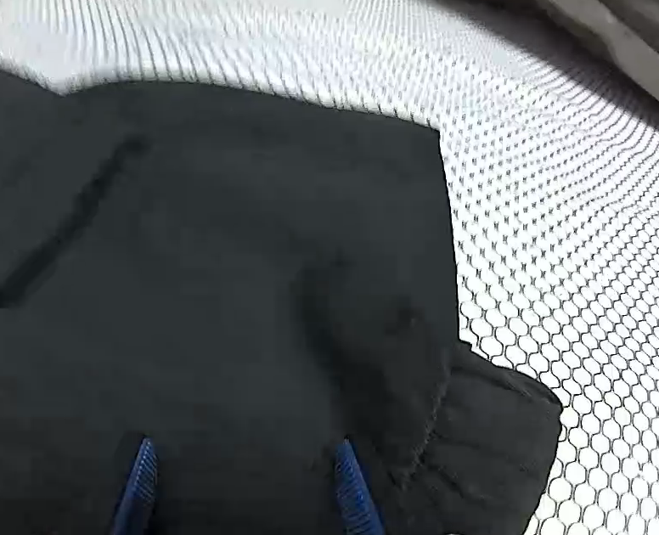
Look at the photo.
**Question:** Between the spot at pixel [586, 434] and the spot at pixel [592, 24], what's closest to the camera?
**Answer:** the spot at pixel [586, 434]

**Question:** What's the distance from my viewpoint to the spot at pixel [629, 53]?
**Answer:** 43.8 cm

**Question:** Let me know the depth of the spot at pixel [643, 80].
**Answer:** 44.5 cm

